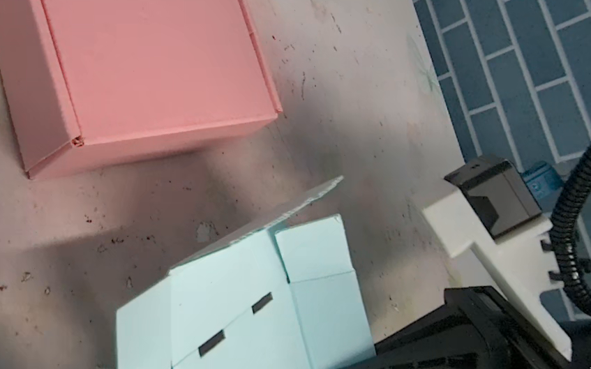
Query: From the camera's point of view, is the point at [140, 122] or the point at [134, 158] farther away?
Result: The point at [134, 158].
Query: Check whether the distance from the camera to the point at [408, 96] exceeds 0.3 m. Return a boolean.
Result: True
Query: Work out how far the point at [147, 162] is from the camera's viewpoint.
Result: Roughly 0.245 m.
Query: Next, the distance between the point at [7, 0] and the point at [147, 162].
Result: Roughly 0.105 m.
Query: What's the distance from my viewpoint to the point at [378, 245]?
Result: Roughly 0.450 m.
Query: Are the camera and the point at [4, 260] less than 0.27 m apart? Return a boolean.
Result: True
